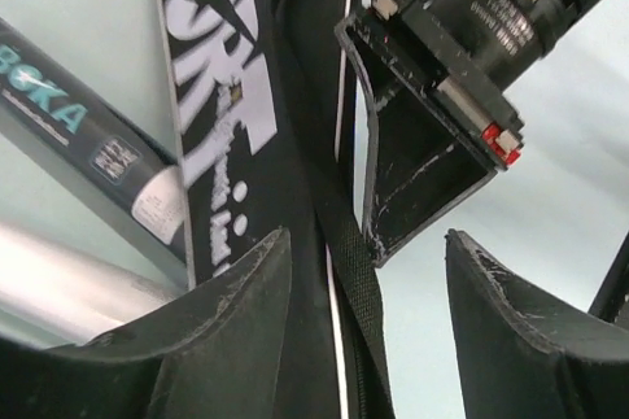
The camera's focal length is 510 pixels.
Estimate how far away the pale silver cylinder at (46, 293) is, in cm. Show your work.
True span ~ 6.1 cm
Endpoints: (34, 324), (65, 247)
Span in pixels = sqrt((65 - 34)**2 + (324 - 247)**2) = 83 px
Depth = focal length * true span / span in pixels = 510 * 6.1 / 83 = 37.5 cm
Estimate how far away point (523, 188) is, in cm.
51.3
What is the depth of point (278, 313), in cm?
12.4
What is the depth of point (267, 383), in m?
0.113
